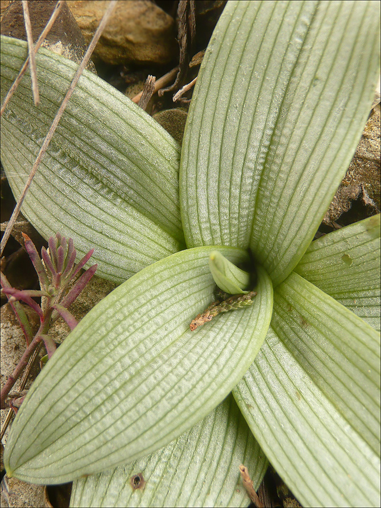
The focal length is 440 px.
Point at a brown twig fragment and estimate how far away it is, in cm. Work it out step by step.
Pixel: (223, 308)
Edge pixels: (189, 325), (256, 292)
Span in the image = √((256 - 189)² + (325 - 292)²) = 75 px
Real span ≈ 1.2 cm
Depth = focal length × real span / span in the image = 440 × 1.2 / 75 = 7.0 cm
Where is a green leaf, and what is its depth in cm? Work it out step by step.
Pixel: (136, 371)
Edge pixels: (9, 474), (261, 269)
Span in the image = √((261 - 9)² + (474 - 269)²) = 325 px
Real span ≈ 4.5 cm
Depth = focal length × real span / span in the image = 440 × 4.5 / 325 = 6.1 cm
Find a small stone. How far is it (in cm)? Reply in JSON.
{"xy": [173, 122], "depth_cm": 9.1}
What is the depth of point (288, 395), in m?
0.06
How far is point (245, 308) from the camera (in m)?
0.07
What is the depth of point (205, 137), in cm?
7.2
